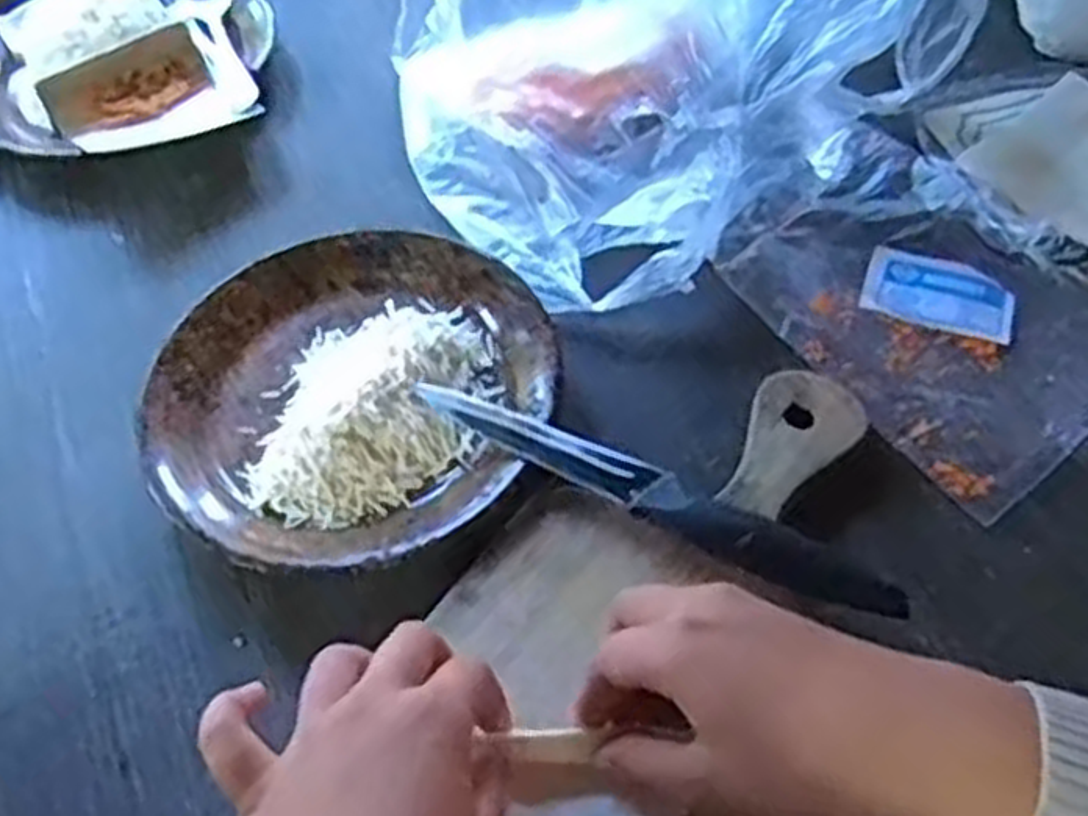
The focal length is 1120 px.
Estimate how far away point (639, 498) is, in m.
0.454
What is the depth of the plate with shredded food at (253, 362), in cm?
50.9
